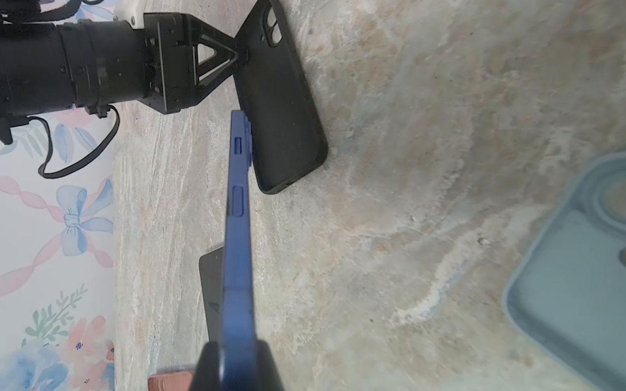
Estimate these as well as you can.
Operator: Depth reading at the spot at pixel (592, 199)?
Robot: 6.1 inches
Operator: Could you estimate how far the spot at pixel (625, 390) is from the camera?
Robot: 5.9 inches
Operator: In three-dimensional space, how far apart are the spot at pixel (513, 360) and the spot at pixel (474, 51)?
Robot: 5.2 inches
